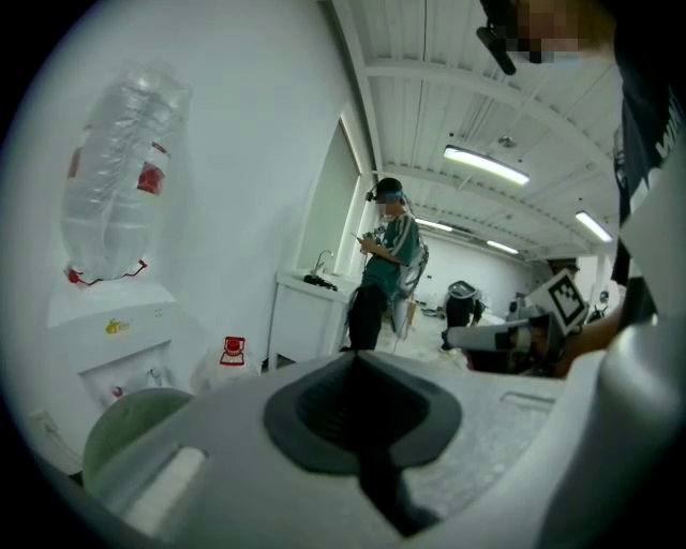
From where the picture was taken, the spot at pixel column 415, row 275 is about 1.19 m away.
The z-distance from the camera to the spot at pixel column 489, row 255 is 4.16 m.
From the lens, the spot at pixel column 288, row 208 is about 1.01 m away.
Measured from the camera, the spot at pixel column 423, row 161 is 2.34 m away.
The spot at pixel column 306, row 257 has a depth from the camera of 1.63 m.
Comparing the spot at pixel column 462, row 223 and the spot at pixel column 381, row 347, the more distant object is the spot at pixel column 462, row 223.
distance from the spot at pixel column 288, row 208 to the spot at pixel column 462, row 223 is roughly 4.88 m
